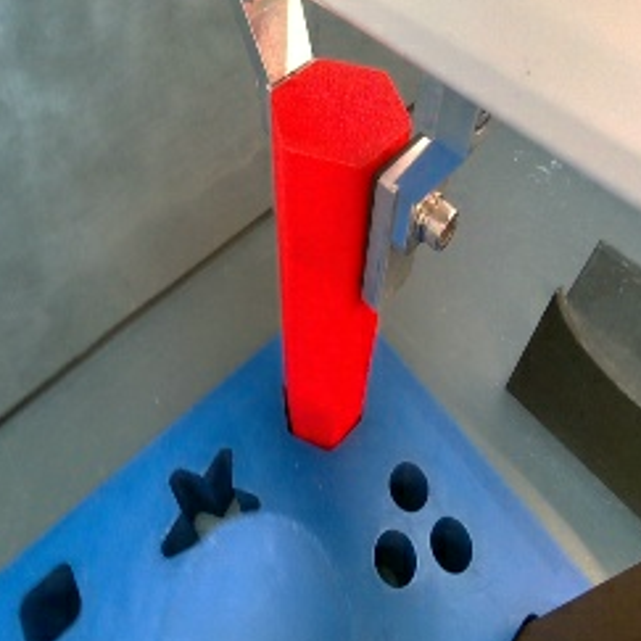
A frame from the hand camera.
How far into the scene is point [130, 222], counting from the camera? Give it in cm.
Approx. 29.9 centimetres
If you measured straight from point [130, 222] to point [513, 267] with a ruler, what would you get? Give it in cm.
Approx. 29.7 centimetres
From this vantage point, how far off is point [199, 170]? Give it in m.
Approx. 0.323 metres
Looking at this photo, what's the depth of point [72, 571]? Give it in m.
Approx. 0.186 metres
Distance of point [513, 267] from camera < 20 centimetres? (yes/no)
No
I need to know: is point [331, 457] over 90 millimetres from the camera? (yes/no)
Yes
